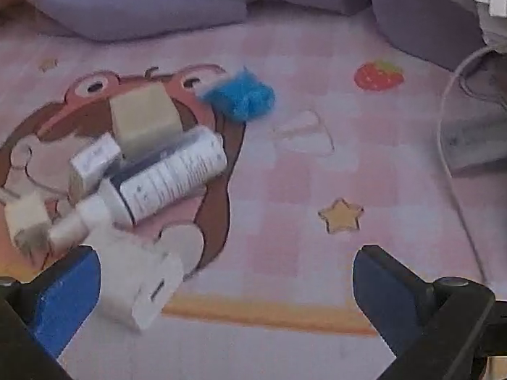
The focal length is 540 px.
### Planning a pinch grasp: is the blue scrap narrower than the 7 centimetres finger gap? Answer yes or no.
yes

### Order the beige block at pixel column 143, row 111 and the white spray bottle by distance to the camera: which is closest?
The white spray bottle is in front.

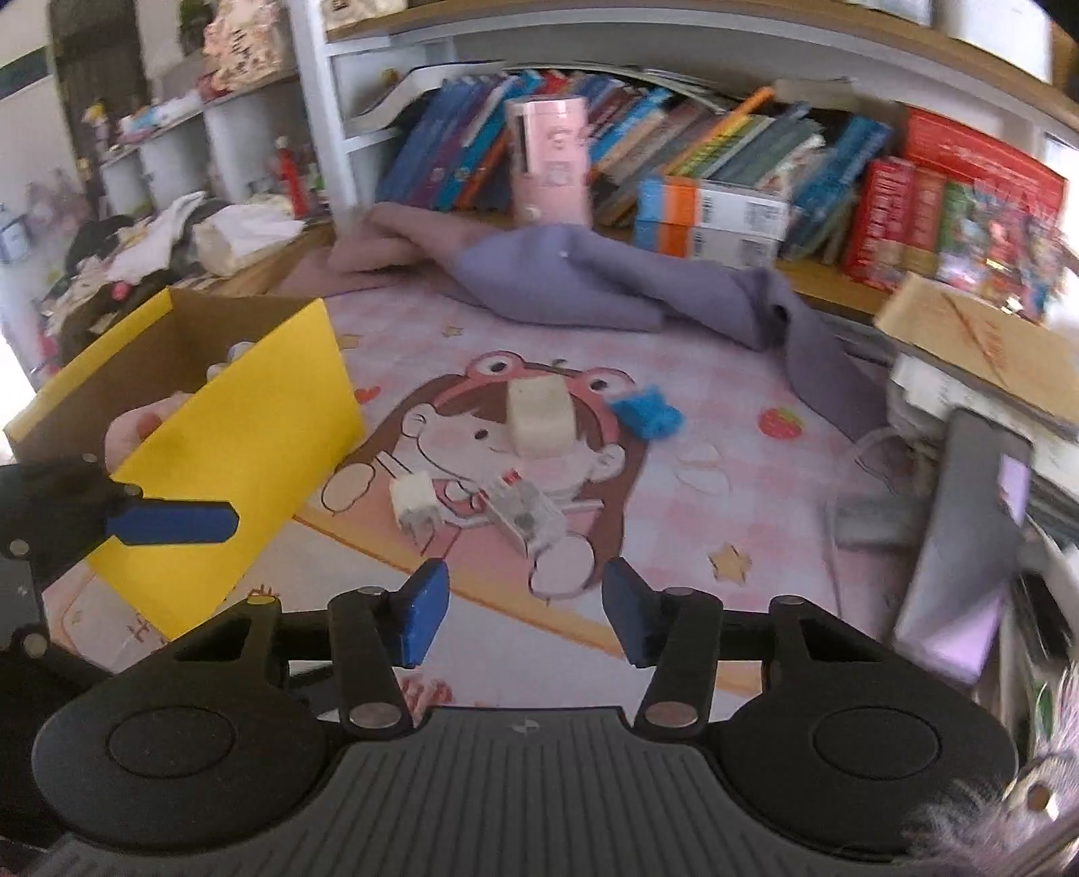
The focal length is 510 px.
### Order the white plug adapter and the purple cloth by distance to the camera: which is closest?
The white plug adapter is in front.

